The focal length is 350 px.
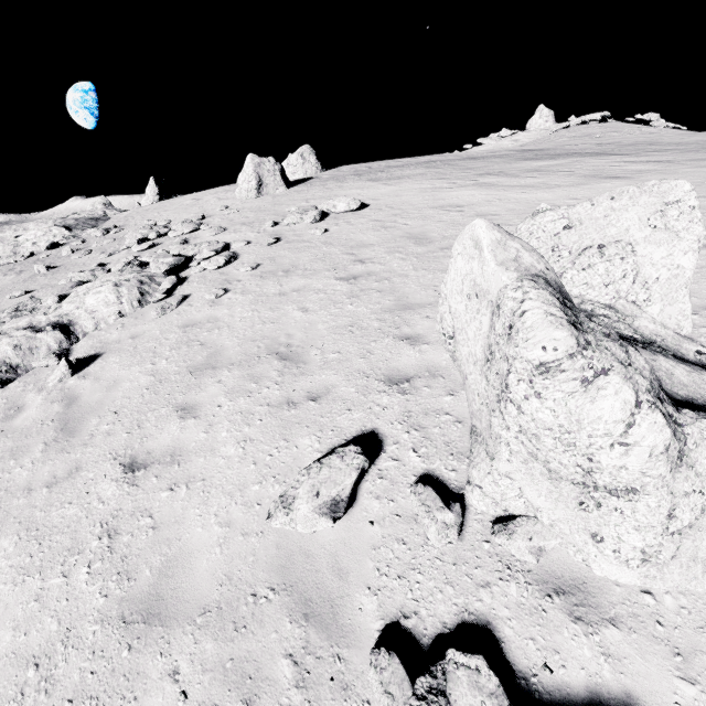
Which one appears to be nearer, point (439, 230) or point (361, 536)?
point (361, 536)

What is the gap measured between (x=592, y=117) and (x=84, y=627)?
172ft

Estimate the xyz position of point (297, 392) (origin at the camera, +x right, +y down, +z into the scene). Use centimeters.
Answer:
(-94, 66, 597)

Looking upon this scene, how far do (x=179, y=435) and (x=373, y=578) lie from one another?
3819mm

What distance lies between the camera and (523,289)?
309cm

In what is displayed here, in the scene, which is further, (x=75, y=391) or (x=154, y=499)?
(x=75, y=391)

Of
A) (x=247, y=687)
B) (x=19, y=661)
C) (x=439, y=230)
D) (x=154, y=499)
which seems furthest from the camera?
(x=439, y=230)

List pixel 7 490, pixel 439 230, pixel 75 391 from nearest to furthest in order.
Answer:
pixel 7 490 < pixel 75 391 < pixel 439 230

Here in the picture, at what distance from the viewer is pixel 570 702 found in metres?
2.67

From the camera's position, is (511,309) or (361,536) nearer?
(511,309)

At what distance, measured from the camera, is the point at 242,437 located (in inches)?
213

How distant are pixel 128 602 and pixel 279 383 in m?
3.45

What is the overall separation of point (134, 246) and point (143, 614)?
16008mm

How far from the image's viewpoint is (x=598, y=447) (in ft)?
8.82

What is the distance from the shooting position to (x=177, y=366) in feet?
24.1

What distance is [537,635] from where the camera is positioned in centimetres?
299

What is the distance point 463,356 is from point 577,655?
281 cm

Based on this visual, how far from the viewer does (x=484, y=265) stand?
11.3ft

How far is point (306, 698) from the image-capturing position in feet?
9.75

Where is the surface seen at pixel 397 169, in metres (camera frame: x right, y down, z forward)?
(2.81, -11.55, 22.20)

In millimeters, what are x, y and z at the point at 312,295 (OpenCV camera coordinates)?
(-1003, -1443, 8797)

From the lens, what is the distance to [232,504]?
4.54 metres

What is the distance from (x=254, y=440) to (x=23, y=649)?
3.10 m
